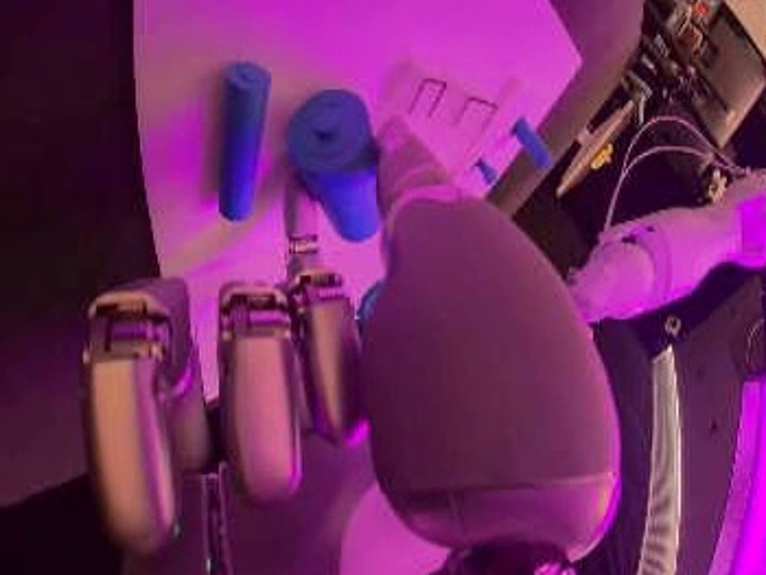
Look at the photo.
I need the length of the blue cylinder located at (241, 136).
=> approx. 4.8 cm
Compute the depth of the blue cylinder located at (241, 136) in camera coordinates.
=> approx. 8.5 cm
